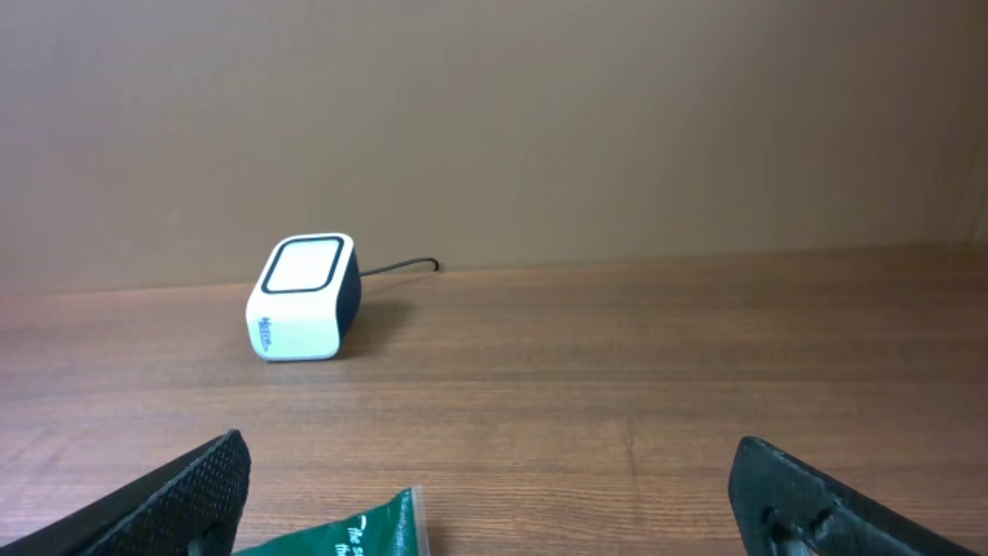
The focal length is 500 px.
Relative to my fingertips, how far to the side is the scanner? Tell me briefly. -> The arm's lateral step to align the jaws with the scanner is 17.5 cm left.
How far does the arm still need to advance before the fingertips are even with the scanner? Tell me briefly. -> For the fingertips to be even with the scanner, the arm must advance 34.3 cm.
